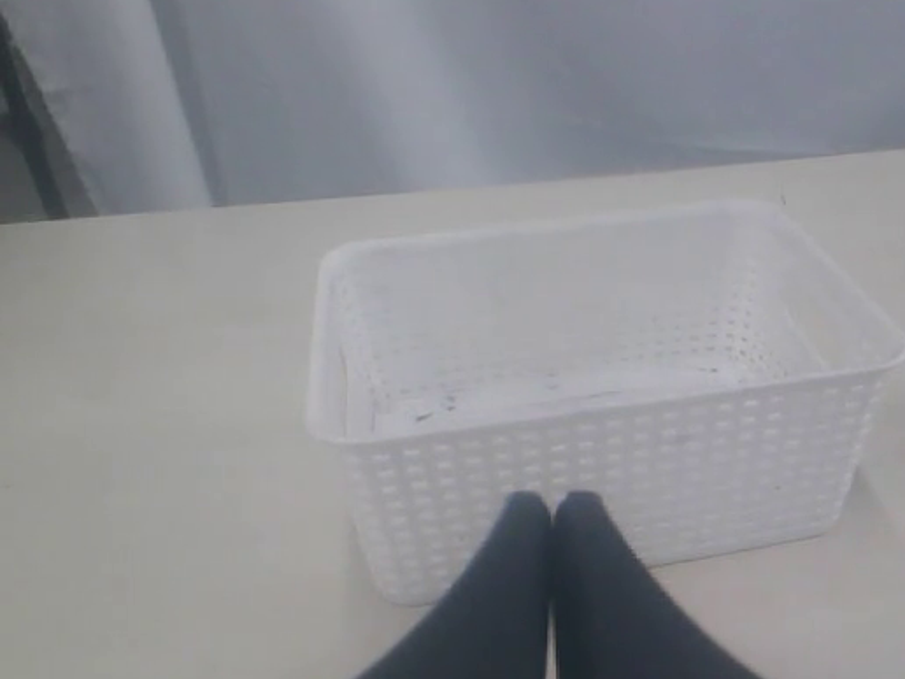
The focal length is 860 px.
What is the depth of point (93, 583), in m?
0.36
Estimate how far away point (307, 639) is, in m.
0.33
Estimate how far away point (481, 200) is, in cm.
66.8
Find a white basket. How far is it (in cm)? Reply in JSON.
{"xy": [598, 383], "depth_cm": 44.8}
